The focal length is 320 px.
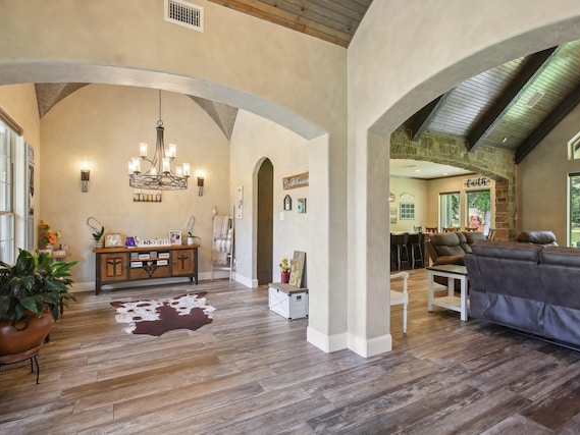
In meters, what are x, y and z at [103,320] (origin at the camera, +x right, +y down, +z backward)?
(-2.41, 1.33, -4.08)

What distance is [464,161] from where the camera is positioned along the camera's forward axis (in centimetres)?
743

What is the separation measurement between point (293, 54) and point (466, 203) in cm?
1094

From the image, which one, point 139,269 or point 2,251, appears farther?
point 139,269

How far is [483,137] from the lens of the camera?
23.5 feet

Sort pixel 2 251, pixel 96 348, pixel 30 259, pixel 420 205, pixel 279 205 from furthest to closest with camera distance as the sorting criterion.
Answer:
1. pixel 420 205
2. pixel 279 205
3. pixel 2 251
4. pixel 96 348
5. pixel 30 259

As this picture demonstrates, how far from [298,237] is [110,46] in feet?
11.4

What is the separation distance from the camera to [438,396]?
245cm

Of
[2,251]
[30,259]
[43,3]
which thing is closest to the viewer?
[43,3]

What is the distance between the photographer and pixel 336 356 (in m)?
3.14

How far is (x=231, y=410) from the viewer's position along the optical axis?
2231 mm

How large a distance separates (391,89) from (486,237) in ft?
26.3

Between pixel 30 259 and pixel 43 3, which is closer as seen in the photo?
pixel 43 3

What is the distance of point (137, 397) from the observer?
2.35 metres

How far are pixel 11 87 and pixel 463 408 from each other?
18.1 ft

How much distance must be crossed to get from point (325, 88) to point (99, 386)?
3.27 m

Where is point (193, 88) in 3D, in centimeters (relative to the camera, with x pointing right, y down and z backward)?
(-79, -105, -260)

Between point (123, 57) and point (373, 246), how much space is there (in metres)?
2.58

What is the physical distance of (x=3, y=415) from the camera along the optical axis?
2101 millimetres

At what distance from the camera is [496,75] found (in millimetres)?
6076

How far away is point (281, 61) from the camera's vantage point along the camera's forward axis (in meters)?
2.92

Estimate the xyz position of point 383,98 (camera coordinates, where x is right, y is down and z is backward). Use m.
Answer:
(0.83, -1.06, -2.92)

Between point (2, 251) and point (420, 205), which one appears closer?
point (2, 251)
